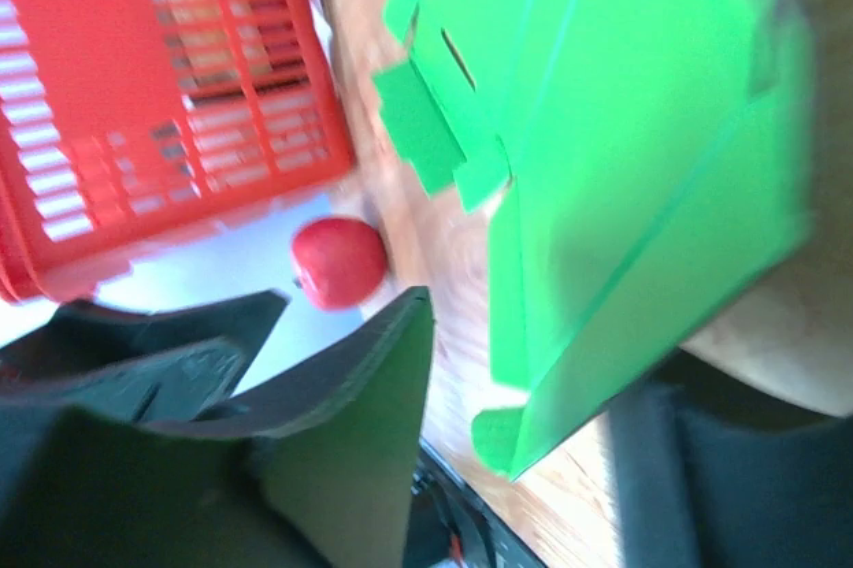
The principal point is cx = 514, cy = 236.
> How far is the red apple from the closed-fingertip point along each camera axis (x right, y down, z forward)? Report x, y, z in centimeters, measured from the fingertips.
-12.8, 0.1, 30.2
